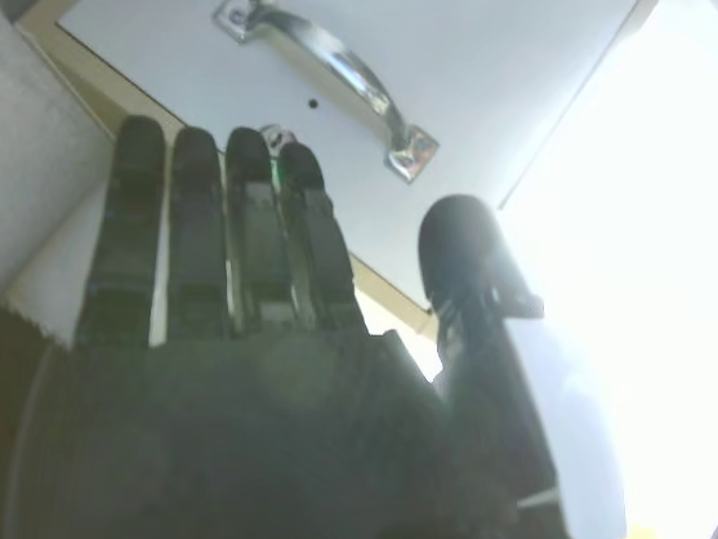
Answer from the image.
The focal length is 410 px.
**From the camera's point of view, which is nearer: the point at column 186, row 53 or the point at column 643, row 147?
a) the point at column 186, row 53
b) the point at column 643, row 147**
a) the point at column 186, row 53

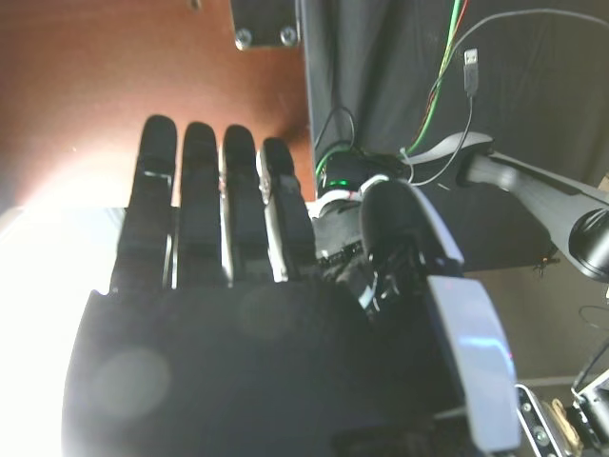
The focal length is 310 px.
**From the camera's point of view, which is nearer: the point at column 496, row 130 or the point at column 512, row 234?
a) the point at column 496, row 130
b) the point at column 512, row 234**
a) the point at column 496, row 130

